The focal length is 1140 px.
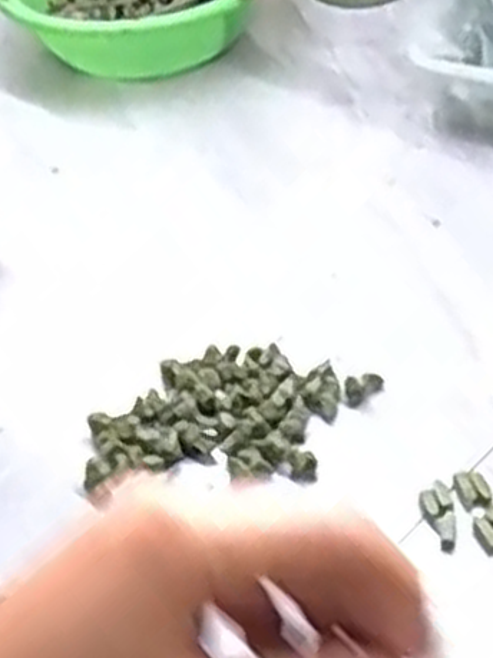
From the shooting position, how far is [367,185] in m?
0.675

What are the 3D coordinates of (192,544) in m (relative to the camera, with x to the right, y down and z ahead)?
(-0.012, 0.049, 0.263)

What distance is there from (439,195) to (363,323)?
0.124 metres

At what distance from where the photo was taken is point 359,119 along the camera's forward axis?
2.378ft

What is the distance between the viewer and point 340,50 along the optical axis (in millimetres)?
801

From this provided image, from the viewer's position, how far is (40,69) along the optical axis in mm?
813

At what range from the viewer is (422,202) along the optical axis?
665 mm

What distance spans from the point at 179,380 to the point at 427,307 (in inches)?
5.44

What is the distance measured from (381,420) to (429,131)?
253 mm

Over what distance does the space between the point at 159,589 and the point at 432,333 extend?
34.4 cm

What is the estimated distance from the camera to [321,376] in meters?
0.553

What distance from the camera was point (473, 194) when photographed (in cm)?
66.8

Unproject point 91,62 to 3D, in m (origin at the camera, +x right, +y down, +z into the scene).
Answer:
(-0.106, -0.182, 0.776)

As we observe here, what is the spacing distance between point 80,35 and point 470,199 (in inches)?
11.00

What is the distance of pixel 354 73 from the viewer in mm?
774

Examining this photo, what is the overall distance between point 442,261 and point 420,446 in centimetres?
14.0

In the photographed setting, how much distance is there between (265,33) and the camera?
36.36 inches

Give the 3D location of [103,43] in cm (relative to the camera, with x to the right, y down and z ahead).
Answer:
(-9.4, -18.8, 74.9)
